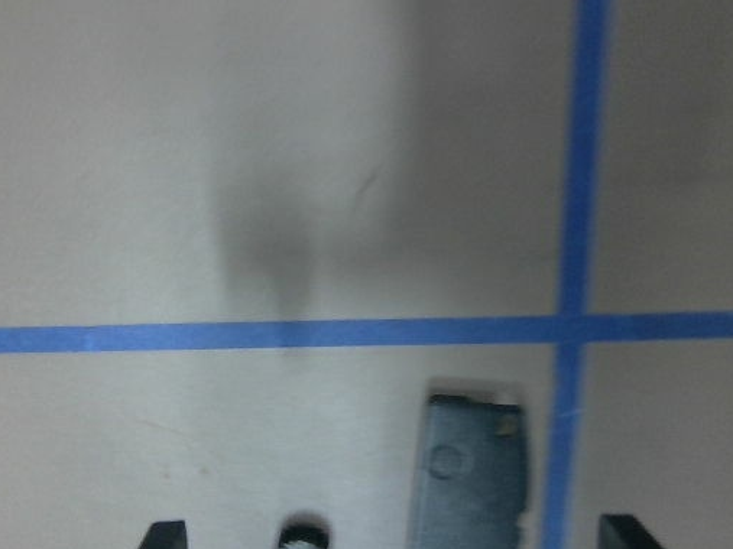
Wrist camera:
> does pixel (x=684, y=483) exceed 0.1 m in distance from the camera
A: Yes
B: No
A
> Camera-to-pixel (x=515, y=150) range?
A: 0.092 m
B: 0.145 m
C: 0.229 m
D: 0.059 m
C
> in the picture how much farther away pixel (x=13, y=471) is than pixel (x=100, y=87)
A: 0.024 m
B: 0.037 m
B
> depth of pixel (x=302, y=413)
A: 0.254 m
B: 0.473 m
A
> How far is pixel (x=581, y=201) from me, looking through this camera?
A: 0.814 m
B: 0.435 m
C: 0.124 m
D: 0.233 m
D
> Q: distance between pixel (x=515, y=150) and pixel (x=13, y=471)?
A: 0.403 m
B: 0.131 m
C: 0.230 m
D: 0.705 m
C
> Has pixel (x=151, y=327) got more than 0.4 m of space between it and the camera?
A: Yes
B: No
B
